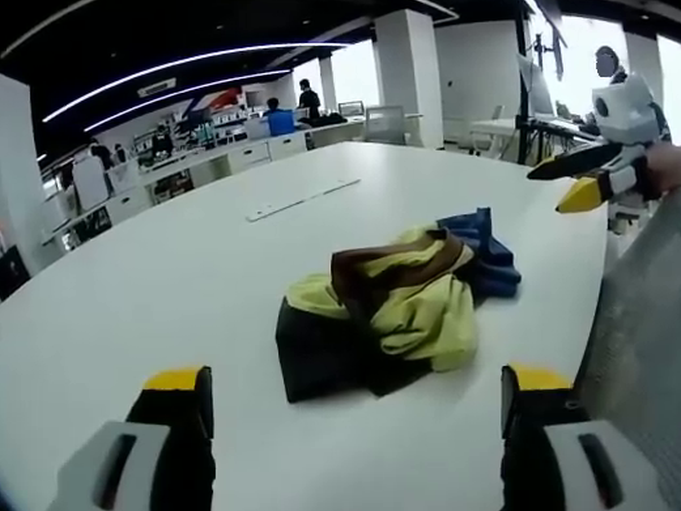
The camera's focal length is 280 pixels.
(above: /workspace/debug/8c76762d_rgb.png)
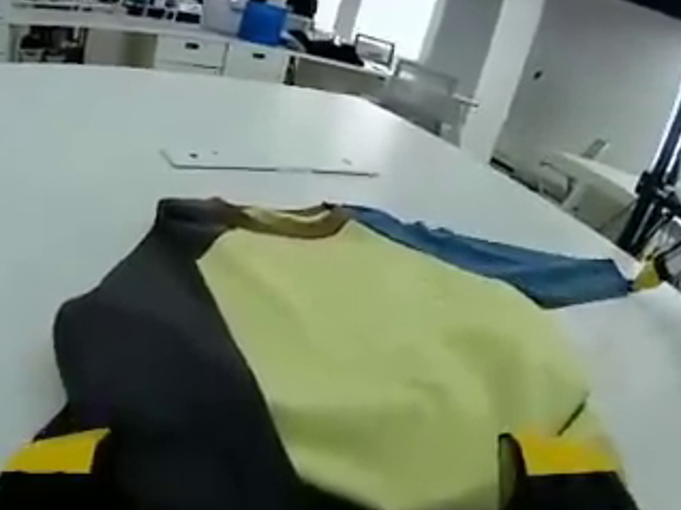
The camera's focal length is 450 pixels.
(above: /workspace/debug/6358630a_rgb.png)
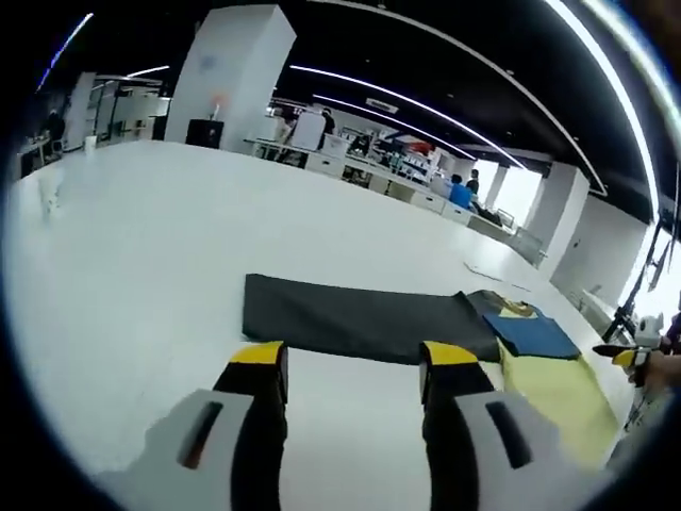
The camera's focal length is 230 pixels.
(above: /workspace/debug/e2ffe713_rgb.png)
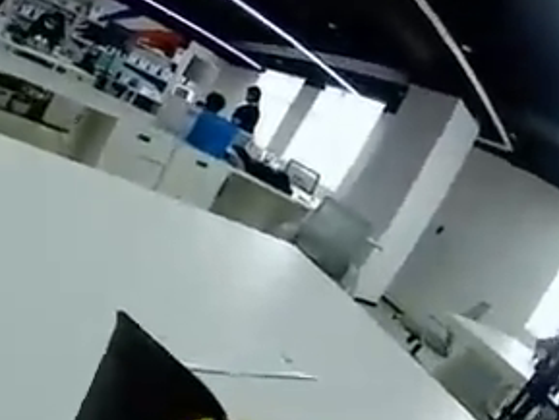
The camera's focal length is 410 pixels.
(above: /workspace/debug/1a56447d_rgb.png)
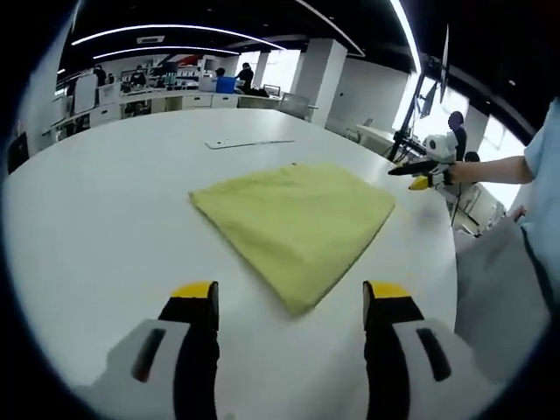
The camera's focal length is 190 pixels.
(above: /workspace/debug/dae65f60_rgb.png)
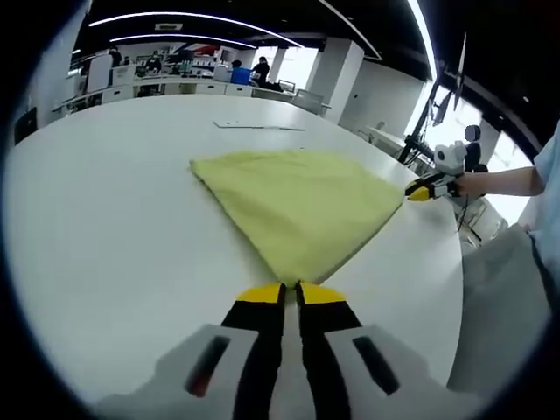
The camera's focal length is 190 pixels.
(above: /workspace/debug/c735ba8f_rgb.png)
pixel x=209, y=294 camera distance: 108 millimetres.
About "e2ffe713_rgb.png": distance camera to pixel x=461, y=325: 271 millimetres.
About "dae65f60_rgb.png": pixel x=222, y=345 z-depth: 104 millimetres.
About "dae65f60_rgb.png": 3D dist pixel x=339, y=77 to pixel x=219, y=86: 3238 millimetres.
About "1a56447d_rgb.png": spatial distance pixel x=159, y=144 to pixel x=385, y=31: 3014 millimetres.
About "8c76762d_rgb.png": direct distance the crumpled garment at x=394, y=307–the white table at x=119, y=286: 530 millimetres.
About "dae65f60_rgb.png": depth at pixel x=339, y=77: 3737 millimetres.
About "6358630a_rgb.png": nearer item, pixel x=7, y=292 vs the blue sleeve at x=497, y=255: Pixel x=7, y=292.
